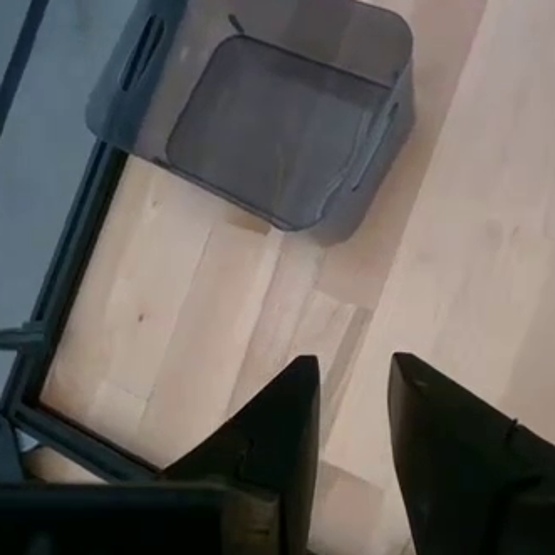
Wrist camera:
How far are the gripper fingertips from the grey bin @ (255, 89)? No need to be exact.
35 centimeters, roughly.
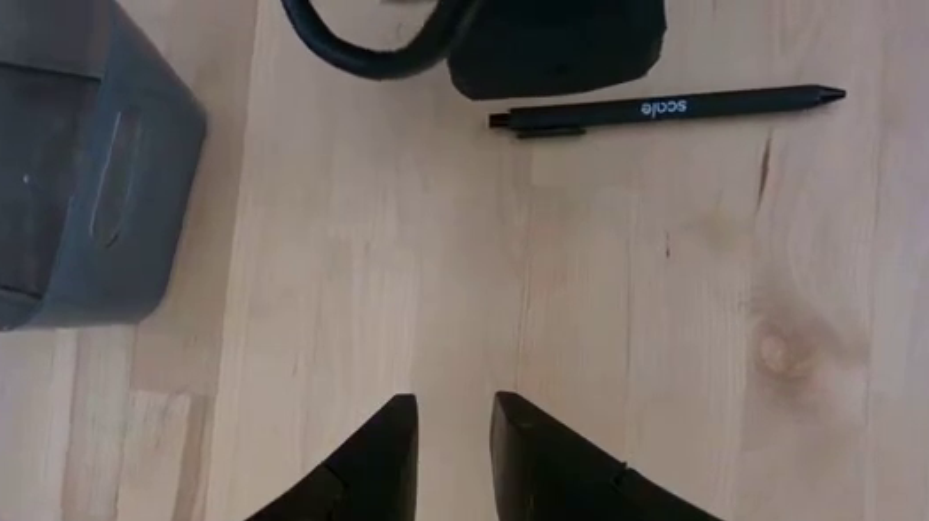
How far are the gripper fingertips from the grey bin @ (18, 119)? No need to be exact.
32 centimeters, roughly.
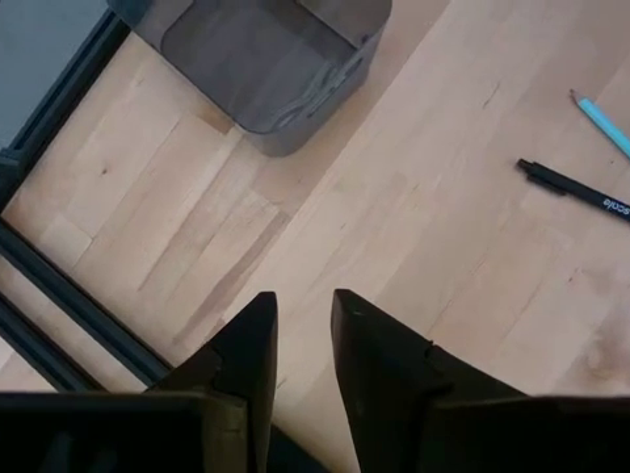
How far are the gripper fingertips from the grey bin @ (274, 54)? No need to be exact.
33 centimeters, roughly.
